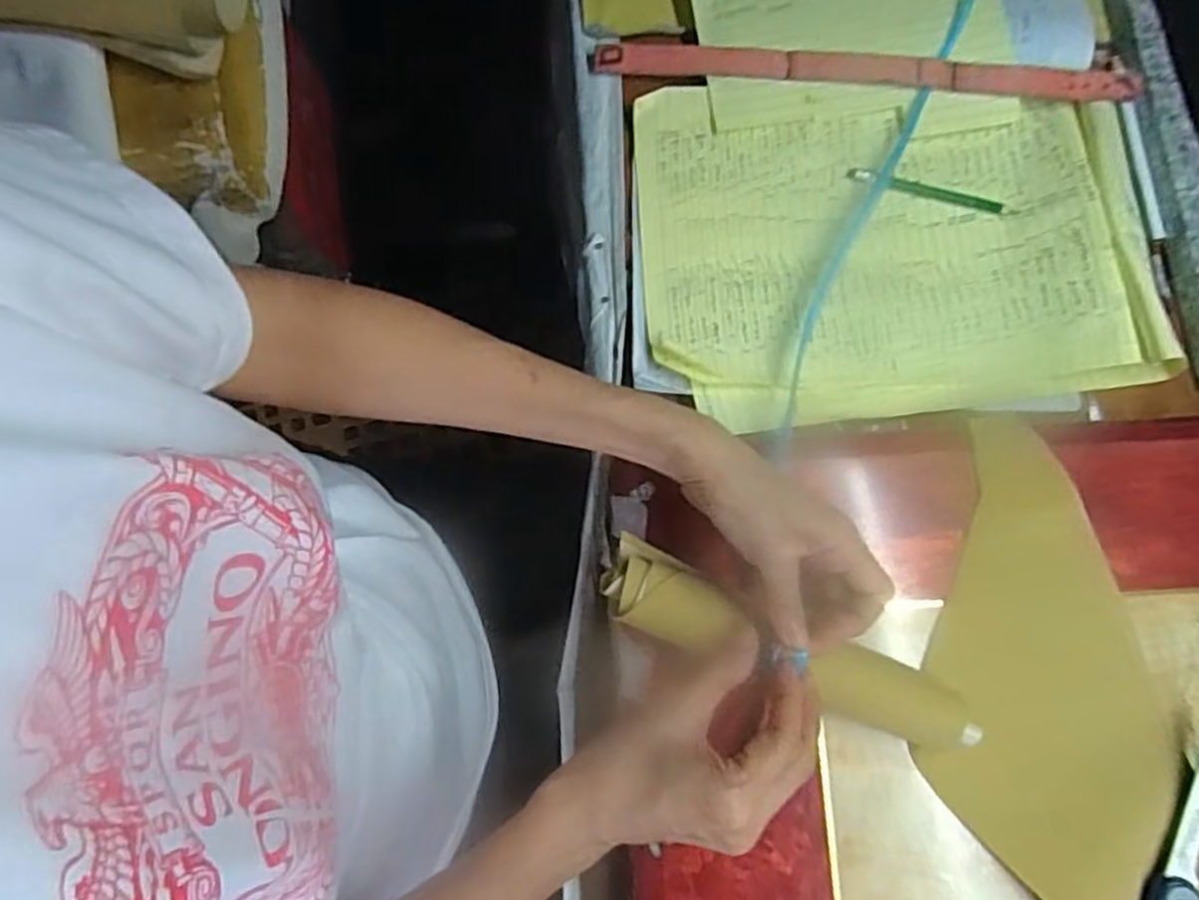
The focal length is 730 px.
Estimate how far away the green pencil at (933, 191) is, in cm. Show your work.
Edges: (846, 171), (1004, 210)
True size parallel to the image plane: about 11.3 cm
Size in pixels = sqrt((1004 - 846)^2 + (210 - 171)^2) = 163 px
Distance = focal length * true size / size in pixels = 730 * 11.3 / 163 = 50.6 cm
